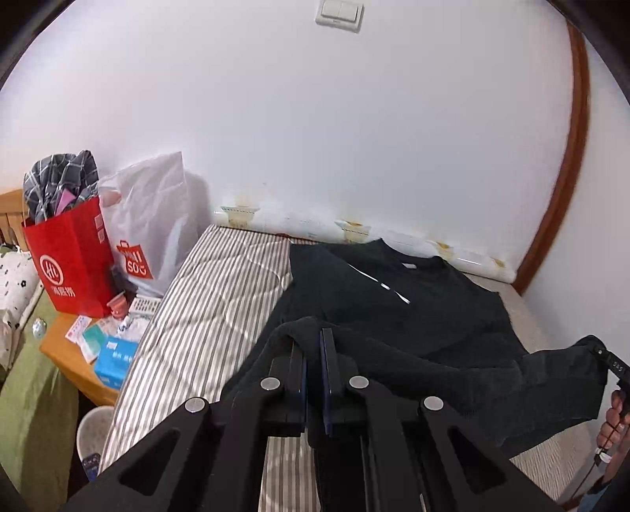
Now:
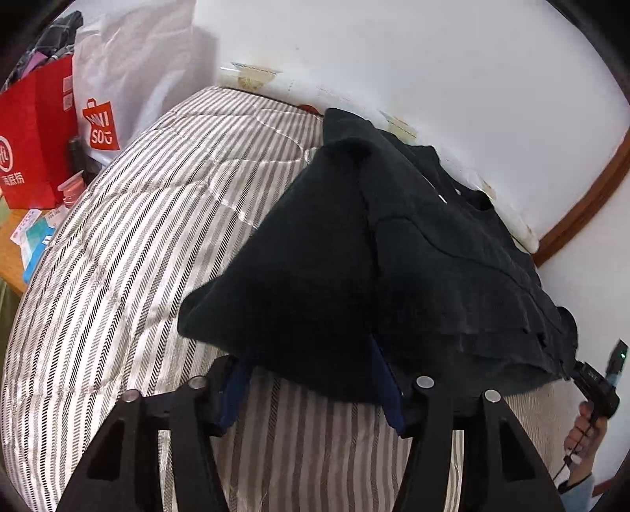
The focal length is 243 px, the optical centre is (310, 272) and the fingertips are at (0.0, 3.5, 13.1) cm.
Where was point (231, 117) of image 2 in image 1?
[230, 260]
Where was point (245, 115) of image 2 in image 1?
[239, 255]
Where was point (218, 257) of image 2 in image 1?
[236, 359]
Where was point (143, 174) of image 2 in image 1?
[185, 313]
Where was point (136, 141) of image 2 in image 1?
[173, 287]
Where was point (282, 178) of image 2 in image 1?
[267, 305]
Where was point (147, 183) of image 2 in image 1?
[189, 319]
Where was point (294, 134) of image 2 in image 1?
[273, 265]
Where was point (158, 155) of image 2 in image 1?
[191, 298]
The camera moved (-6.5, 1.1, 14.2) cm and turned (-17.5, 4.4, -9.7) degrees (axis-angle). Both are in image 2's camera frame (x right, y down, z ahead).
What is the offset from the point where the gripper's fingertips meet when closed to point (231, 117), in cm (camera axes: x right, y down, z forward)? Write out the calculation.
Same point in image 1: (230, 260)
Lens distortion: too large to triangulate
Depth by eye ≈ 22.8 cm
Right of the camera ≈ -9.2 cm
Down from the camera ≈ -17.9 cm
From the fingertips = (right, down, depth) − fingertips = (-9.2, -17.9, 22.8) − (0.0, 3.5, 13.1) = (-9.2, -21.4, 9.7) cm
Between the fingers? no
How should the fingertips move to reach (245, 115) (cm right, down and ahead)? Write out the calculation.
Same point in image 1: (239, 255)
Lens distortion: too large to triangulate
Depth by eye ≈ 24.3 cm
Right of the camera ≈ -8.0 cm
Down from the camera ≈ -19.3 cm
From the fingertips = (right, down, depth) − fingertips = (-8.0, -19.3, 24.3) − (0.0, 3.5, 13.1) = (-8.0, -22.8, 11.2) cm
Between the fingers? no
